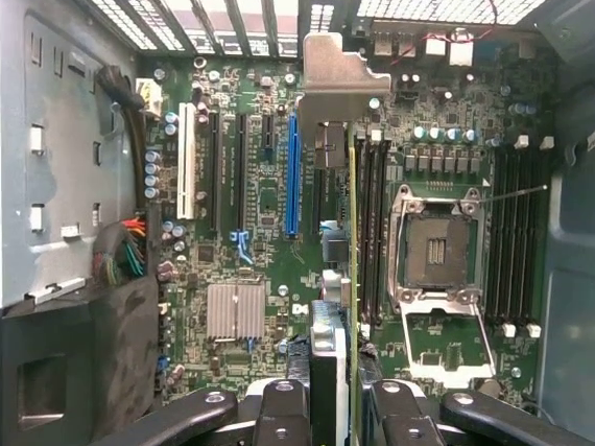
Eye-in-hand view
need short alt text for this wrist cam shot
Gripper holding a card over a desktop motherboard
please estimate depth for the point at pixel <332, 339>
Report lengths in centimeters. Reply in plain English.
13.1 centimeters, roughly.
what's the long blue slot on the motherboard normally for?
It's an expansion slot for plugging in a card such as a graphics card.
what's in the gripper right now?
An expansion card with a metal bracket, seen edge-on
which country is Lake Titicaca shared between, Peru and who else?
Lake Titicaca is shared between Peru and Bolivia.
